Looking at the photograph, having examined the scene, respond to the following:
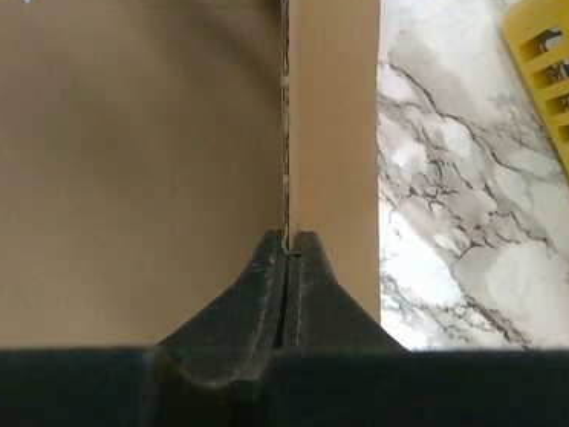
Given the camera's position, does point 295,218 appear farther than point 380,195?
No

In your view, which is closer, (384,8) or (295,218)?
(295,218)

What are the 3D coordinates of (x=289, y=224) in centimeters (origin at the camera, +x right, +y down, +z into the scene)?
(0.1, 0.2, 13.3)

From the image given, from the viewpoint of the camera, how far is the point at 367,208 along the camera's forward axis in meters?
0.26

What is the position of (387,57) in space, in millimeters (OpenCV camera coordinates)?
(50, -76, 286)

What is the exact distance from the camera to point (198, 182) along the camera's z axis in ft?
0.91

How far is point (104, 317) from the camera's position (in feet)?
0.90

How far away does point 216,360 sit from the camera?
0.07 m

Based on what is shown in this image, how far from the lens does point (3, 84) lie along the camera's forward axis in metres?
0.26

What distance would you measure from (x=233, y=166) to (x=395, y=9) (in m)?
0.11

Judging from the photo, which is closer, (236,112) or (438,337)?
(236,112)

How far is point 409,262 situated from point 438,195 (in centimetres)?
3.6

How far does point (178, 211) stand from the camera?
0.28 metres

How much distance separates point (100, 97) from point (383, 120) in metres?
0.13

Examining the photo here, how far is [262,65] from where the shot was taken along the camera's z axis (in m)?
0.28

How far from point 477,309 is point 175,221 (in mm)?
155

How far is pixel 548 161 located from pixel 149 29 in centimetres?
20.7

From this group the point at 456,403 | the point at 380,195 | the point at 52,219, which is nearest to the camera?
the point at 456,403

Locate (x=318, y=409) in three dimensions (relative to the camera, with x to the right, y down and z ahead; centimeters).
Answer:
(0.2, 1.0, 3.3)

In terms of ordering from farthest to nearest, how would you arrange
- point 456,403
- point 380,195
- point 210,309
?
1. point 380,195
2. point 210,309
3. point 456,403

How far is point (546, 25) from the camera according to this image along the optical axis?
0.24m

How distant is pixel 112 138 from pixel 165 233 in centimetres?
4.8

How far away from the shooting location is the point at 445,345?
0.30 m
